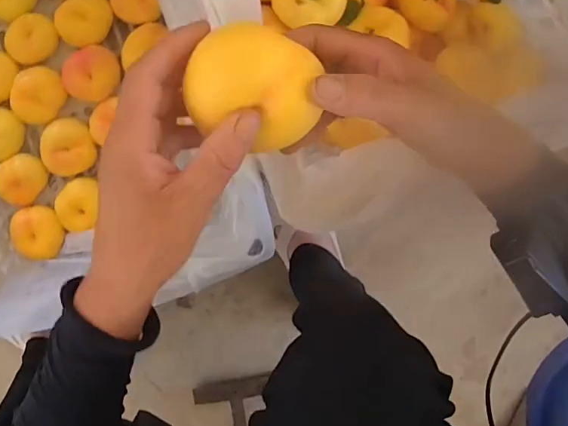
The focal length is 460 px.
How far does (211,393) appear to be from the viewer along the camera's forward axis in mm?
664

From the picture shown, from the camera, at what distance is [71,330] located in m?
0.232

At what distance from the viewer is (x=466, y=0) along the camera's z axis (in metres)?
0.504

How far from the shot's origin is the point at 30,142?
0.519 m

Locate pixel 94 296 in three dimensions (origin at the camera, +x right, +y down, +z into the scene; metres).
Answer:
(-0.099, 0.044, 0.228)

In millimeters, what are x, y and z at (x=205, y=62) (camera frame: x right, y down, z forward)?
(-37, -75, 220)

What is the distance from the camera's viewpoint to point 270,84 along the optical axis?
225 mm

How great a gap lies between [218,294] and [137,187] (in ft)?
1.549

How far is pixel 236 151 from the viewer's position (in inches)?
8.91

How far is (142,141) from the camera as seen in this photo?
0.217 m

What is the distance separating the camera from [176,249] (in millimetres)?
232

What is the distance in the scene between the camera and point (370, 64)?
244mm

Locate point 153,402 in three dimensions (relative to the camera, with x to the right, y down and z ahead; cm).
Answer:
(-19.9, 30.4, 67.4)
